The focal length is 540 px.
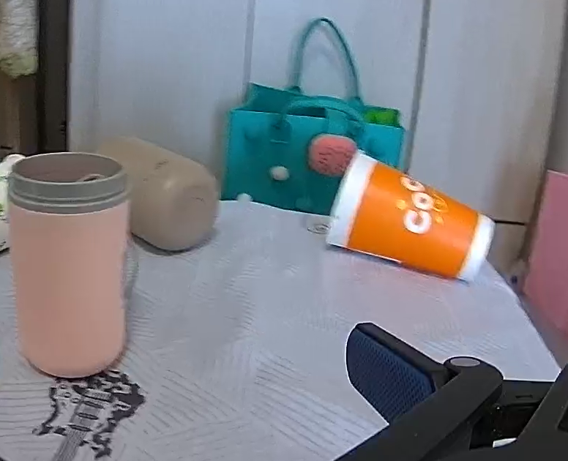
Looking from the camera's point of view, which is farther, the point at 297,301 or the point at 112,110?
the point at 112,110

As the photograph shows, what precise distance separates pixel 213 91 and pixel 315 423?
0.83 m

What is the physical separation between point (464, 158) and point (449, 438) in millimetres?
1123

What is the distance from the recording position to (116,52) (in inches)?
37.69

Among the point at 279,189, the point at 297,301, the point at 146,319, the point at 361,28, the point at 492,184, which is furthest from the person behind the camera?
the point at 492,184

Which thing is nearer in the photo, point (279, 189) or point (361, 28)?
point (279, 189)

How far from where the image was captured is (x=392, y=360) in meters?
0.11

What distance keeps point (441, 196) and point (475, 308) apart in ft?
0.33

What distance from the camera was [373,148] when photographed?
86.9 centimetres

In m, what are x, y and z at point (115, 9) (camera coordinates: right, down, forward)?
(-0.306, -0.418, 0.924)

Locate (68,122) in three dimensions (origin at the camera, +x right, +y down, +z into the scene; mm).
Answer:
(-427, -217, 1009)

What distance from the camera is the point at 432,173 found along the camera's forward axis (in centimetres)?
112.1

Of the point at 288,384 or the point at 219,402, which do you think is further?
the point at 288,384

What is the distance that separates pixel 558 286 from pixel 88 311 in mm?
897

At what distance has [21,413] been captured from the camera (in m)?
0.24

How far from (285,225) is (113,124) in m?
0.62

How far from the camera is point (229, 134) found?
0.86m

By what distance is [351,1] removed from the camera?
3.167 ft

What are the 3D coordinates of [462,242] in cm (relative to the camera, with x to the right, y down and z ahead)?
(15.0, 1.1, 43.7)

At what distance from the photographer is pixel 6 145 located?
1092mm

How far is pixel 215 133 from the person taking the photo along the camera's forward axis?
1.04 meters

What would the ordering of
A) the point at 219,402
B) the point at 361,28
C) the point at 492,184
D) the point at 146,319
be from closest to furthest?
the point at 219,402
the point at 146,319
the point at 361,28
the point at 492,184

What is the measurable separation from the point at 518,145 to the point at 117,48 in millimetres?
868
